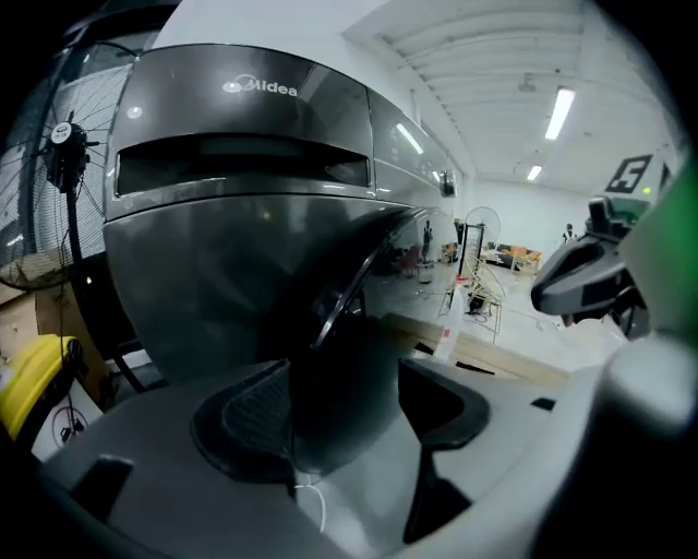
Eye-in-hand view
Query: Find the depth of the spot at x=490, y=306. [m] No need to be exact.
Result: That's 1.80 meters.
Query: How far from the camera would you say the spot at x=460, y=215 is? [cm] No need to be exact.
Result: I'd say 414 centimeters.
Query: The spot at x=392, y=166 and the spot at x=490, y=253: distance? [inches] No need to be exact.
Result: They're about 226 inches apart.
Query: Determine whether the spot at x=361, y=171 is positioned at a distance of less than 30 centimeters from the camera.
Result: Yes.
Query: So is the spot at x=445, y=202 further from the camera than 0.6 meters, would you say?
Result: No.
